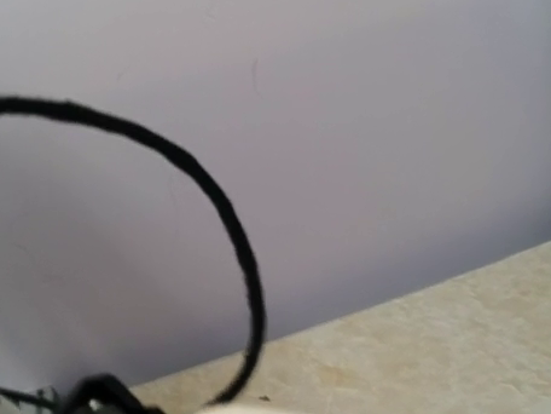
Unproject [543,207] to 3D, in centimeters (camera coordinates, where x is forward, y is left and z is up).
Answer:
(81.8, -37.1, 0.0)

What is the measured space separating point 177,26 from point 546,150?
507mm

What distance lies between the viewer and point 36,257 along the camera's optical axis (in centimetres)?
63.9

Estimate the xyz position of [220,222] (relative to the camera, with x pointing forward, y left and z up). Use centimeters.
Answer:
(68.6, 6.1, -1.7)

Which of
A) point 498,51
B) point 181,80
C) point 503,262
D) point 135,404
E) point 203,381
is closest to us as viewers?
point 135,404

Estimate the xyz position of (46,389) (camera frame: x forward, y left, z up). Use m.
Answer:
(0.699, 0.276, -0.220)

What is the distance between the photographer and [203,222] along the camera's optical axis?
680 mm

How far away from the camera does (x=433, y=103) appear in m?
0.708

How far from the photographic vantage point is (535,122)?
0.762 m

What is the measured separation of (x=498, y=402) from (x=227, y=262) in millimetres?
332

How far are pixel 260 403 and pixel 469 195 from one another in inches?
14.82

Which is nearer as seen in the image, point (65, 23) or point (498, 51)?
point (65, 23)

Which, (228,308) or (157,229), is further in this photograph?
(228,308)

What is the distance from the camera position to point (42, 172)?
1.997 feet

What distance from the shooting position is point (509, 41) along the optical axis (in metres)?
0.708

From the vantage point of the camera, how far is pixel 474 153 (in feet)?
2.463

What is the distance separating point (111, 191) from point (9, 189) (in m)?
0.107

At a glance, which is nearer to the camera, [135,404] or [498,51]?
[135,404]

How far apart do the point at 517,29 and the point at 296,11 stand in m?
0.283

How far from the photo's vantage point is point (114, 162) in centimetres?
62.7

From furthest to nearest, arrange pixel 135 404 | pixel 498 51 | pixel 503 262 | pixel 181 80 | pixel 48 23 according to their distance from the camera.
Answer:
pixel 503 262 > pixel 498 51 > pixel 181 80 > pixel 48 23 > pixel 135 404

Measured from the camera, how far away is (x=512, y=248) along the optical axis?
2.717 ft
